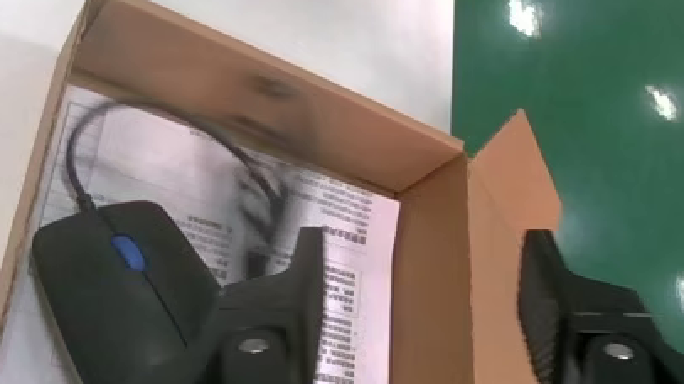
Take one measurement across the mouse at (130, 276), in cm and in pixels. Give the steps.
Physical size ≈ 5.8 cm
Endpoints: (52, 334), (185, 236)
Size in pixels = sqrt((185 - 52)^2 + (334 - 236)^2) = 165 px
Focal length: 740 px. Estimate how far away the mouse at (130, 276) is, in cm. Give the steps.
Depth = focal length * physical size / size in pixels = 740 * 5.8 / 165 = 26.0 cm
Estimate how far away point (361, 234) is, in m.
0.34
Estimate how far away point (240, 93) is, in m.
0.29
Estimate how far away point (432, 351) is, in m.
0.31
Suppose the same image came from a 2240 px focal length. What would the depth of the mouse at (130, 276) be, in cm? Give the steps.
Depth = focal length * physical size / size in pixels = 2240 * 5.8 / 165 = 78.7 cm
